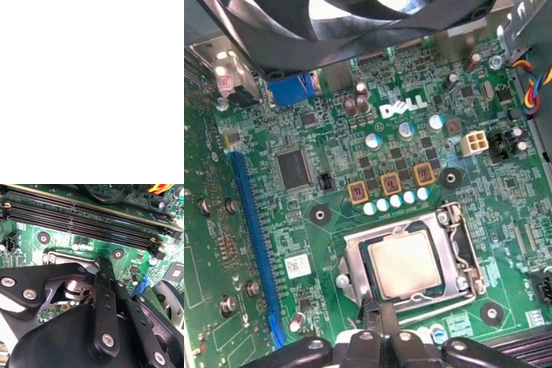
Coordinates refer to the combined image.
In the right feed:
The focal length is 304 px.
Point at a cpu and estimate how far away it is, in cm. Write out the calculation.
Location: (406, 263)
Edges: (375, 273), (433, 255)
Size in pixels = sqrt((433 - 375)^2 + (273 - 255)^2) = 61 px
Actual size ≈ 3.2 cm
Depth = focal length * actual size / size in pixels = 304 * 3.2 / 61 = 15.9 cm
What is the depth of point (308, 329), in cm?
16.7
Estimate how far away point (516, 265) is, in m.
0.16
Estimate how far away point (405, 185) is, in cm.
17.0
